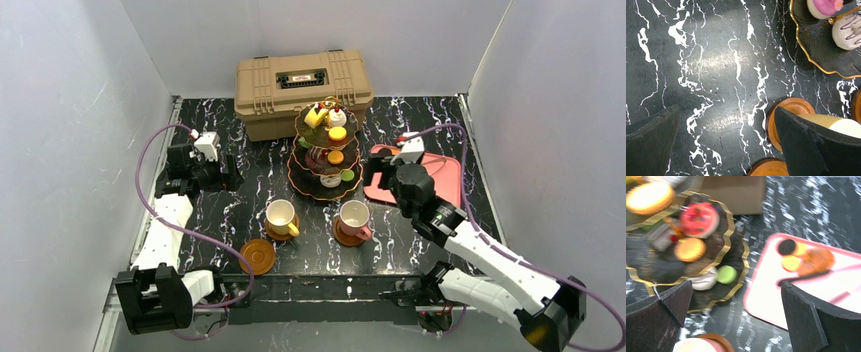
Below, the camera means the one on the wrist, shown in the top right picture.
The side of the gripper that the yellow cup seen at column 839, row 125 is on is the right.
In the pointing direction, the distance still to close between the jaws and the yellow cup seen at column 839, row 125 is 1.3 cm.
